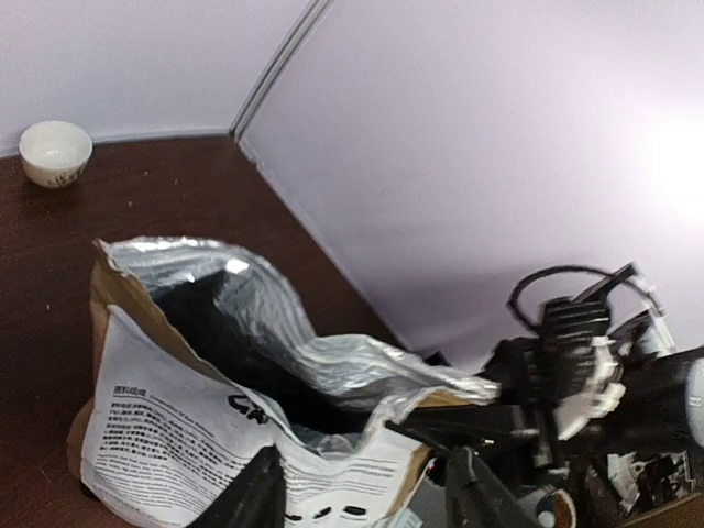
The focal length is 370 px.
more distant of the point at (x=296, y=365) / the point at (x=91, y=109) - the point at (x=91, y=109)
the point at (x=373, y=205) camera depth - 73.4 cm
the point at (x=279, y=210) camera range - 74.0 cm
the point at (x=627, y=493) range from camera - 90.8 cm
